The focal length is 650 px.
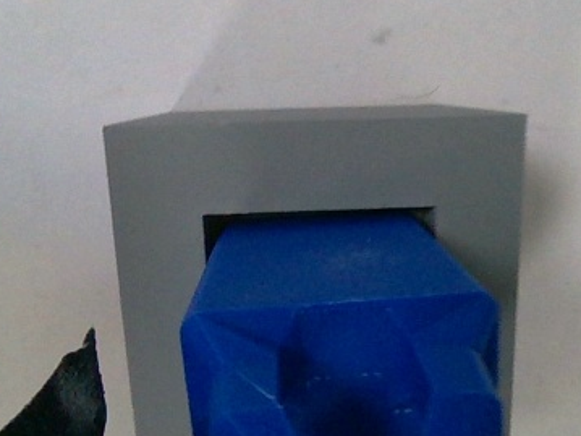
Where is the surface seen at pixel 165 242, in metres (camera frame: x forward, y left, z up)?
(0.136, 0.026, -0.005)

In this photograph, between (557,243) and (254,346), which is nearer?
(254,346)

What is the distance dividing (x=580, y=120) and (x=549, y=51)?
26mm

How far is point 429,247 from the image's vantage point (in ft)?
0.38

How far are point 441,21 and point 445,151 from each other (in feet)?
0.31

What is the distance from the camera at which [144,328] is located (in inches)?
5.48

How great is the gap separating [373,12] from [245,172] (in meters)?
0.10

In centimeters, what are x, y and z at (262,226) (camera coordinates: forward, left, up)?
(13.8, 0.6, -0.2)

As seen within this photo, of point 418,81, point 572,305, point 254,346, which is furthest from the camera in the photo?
point 572,305

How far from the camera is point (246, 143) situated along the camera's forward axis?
0.435ft

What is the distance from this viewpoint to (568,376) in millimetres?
242

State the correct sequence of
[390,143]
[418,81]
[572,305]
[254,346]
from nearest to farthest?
[254,346]
[390,143]
[418,81]
[572,305]

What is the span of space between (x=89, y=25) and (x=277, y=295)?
15.2 cm

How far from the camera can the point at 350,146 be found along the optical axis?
13.3 centimetres

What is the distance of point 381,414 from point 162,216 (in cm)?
6.9

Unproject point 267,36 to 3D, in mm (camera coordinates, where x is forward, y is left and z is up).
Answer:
(210, 7, 58)

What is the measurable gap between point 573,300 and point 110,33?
18.8cm

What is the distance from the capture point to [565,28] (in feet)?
0.70

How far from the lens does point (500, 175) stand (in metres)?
0.14

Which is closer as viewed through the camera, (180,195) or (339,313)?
(339,313)

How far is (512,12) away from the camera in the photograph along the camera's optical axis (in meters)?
0.21

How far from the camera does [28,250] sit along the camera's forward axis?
0.22m
